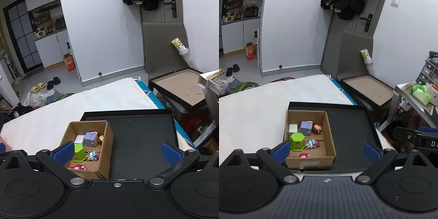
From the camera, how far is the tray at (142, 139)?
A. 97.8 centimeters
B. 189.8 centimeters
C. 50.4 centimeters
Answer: C.
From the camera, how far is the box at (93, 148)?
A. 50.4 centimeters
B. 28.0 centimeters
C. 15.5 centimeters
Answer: A.
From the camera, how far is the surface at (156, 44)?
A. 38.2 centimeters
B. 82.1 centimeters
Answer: B.
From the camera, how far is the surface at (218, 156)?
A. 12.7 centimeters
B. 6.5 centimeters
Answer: B.
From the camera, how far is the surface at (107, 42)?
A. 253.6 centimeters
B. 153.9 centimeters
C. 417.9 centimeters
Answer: B.
